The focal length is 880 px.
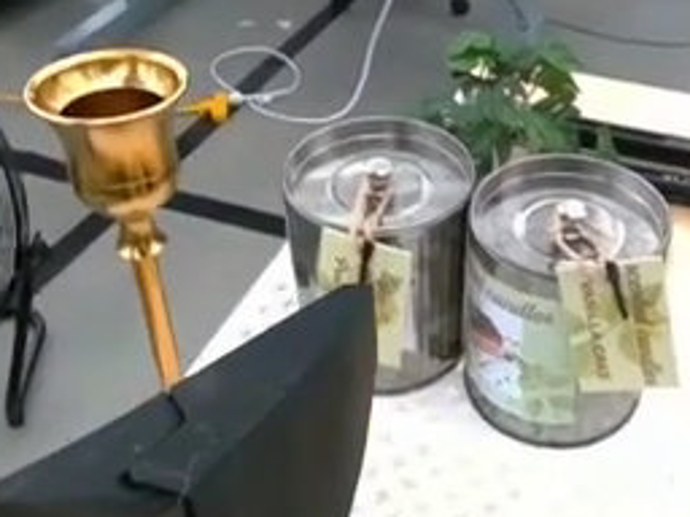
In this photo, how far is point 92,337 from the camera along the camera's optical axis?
5.930 feet

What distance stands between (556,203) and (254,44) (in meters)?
2.46

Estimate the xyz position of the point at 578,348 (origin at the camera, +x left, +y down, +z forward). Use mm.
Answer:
(-81, 32, 297)

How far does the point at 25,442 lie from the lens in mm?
1629

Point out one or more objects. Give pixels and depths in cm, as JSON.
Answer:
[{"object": "silver candle stick holders", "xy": [561, 294], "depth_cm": 29.1}, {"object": "gold candle stick holders", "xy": [125, 157], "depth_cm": 19.4}]

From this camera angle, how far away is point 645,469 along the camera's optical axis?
33.5 cm

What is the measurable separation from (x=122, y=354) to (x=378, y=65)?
1196mm

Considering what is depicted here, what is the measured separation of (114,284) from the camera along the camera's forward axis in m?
1.92

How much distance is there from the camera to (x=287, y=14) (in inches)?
111.34

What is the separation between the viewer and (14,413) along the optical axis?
165.3 centimetres

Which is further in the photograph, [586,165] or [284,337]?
[586,165]

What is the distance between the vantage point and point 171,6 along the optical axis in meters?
2.88

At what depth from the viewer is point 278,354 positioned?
0.292 ft

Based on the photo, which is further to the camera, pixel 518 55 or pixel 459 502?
pixel 518 55

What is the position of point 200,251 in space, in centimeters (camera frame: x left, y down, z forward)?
(30.0, -1.9, 198.3)

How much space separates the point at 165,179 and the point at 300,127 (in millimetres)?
2143

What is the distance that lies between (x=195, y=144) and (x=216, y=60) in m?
0.43

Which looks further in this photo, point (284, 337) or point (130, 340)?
point (130, 340)
